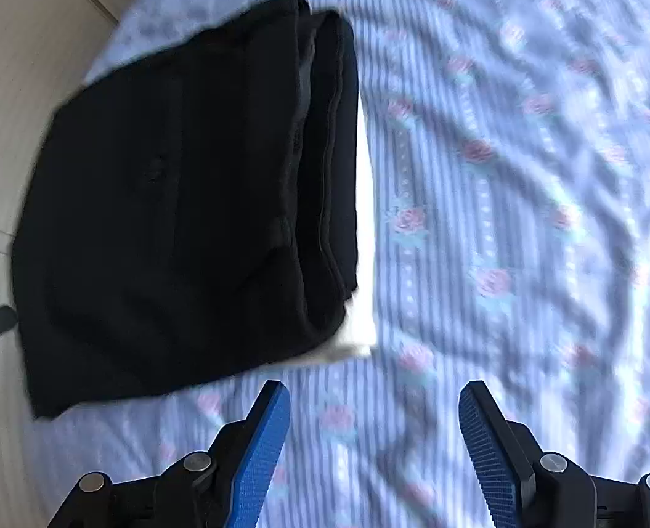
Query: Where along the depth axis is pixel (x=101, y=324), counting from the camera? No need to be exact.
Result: 23cm
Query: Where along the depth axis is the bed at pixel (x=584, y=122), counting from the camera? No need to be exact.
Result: 22cm
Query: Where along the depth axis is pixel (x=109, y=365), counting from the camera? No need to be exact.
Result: 23cm
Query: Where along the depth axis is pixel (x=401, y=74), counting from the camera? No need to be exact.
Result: 28cm
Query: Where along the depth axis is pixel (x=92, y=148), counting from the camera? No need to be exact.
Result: 27cm
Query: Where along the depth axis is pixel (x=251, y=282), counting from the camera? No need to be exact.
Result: 19cm
